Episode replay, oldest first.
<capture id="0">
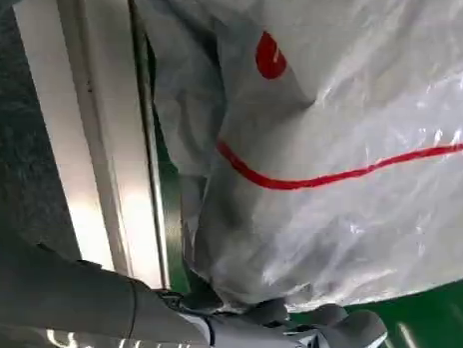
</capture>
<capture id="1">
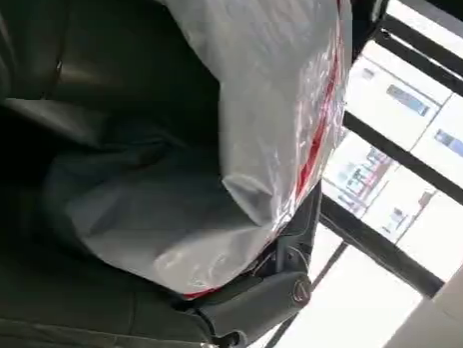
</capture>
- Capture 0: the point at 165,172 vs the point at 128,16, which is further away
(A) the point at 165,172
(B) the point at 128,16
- A
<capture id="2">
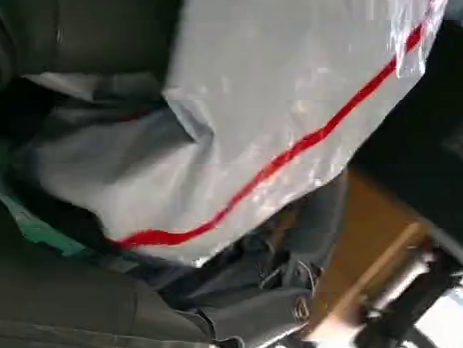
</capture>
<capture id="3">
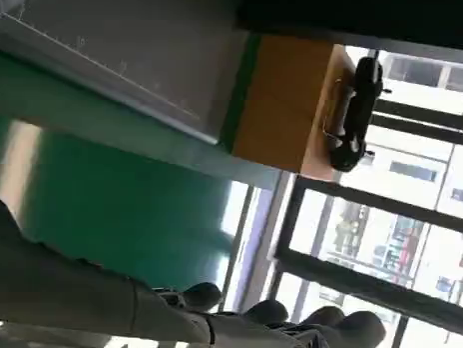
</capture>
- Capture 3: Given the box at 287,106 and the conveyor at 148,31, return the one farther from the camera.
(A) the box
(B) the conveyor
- A
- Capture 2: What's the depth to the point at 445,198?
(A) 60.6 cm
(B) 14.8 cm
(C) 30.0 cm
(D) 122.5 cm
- C
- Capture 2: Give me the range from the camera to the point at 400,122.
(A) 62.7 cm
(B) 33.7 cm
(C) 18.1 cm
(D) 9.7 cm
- B
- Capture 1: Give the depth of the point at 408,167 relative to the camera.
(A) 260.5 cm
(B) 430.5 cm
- A
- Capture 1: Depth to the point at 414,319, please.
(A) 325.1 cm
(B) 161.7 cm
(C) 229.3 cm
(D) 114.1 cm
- C
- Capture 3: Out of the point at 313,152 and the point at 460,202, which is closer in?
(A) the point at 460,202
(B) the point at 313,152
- B
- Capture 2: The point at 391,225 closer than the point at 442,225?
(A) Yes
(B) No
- B
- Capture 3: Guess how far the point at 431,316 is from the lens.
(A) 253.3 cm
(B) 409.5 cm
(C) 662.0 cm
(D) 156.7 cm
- A
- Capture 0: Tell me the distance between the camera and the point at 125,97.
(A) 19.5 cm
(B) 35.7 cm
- A
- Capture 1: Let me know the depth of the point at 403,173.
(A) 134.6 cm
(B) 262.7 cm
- B
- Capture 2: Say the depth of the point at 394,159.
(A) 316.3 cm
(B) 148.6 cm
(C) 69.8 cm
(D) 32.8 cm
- D
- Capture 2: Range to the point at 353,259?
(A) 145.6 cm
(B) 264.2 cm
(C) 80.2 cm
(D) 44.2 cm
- D
